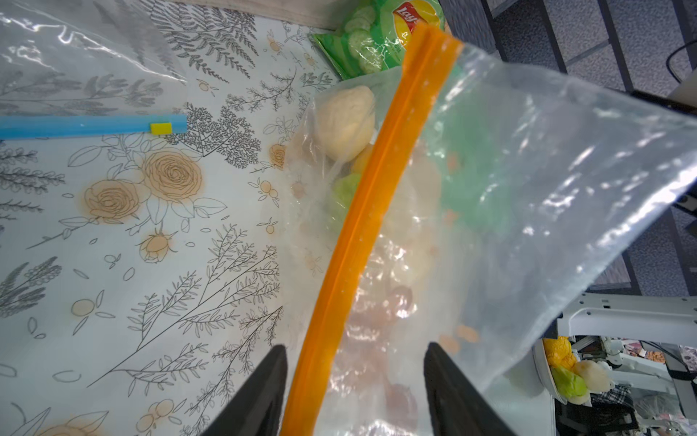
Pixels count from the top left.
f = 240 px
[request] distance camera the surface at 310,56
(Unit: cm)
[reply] It's 35.9 cm away.
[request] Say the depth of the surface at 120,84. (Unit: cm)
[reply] Somewhere near 18.7 cm.
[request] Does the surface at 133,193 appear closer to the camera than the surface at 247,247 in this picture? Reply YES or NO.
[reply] YES
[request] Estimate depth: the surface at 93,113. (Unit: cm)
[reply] The depth is 17.1 cm.
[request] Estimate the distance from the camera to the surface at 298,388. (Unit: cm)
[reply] Looks like 9.1 cm.
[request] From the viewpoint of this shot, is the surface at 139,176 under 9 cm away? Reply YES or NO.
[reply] NO
